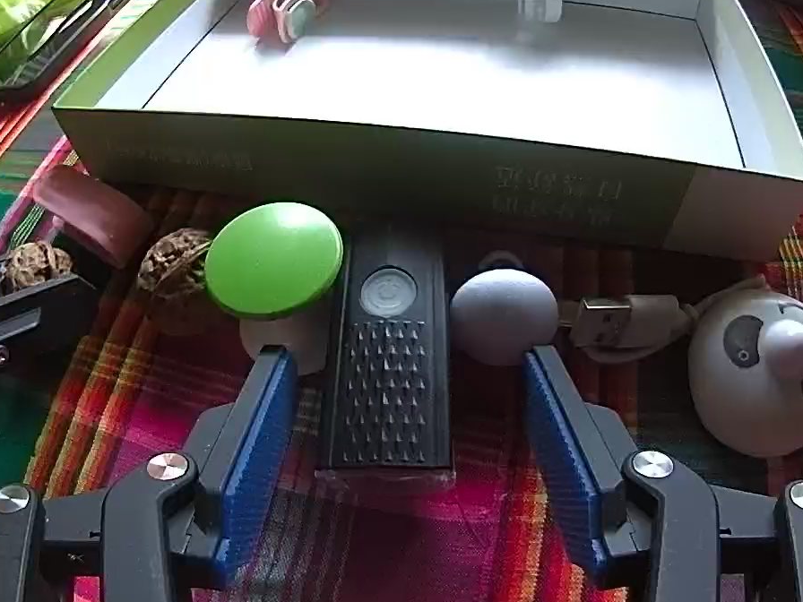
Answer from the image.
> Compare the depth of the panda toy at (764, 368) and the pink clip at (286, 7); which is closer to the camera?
panda toy
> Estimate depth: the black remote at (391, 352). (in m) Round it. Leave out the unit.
0.11
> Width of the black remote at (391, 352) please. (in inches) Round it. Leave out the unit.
1
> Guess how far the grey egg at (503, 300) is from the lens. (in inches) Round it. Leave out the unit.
5
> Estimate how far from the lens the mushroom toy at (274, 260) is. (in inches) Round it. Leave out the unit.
5
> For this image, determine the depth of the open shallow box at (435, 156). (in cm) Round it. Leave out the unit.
14
